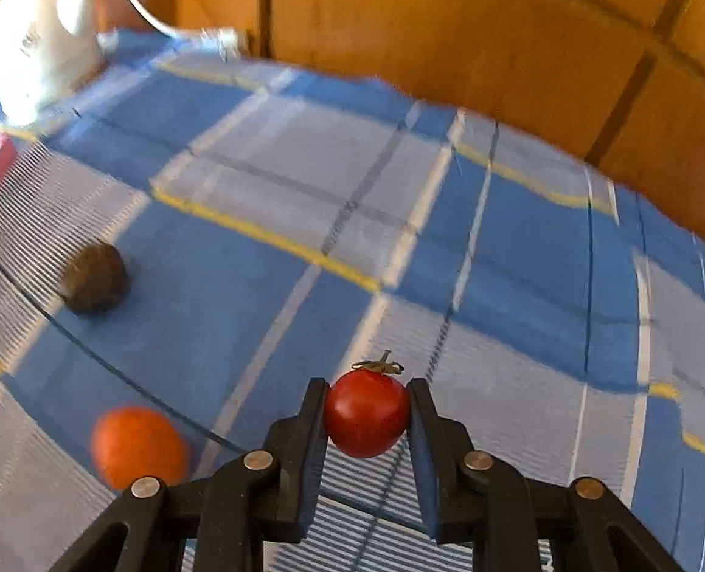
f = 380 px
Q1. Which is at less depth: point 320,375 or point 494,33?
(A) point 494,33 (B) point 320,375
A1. B

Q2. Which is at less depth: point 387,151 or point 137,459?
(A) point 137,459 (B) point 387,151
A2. A

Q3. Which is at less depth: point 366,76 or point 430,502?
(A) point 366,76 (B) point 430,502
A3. B

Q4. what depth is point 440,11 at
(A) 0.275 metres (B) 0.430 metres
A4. A

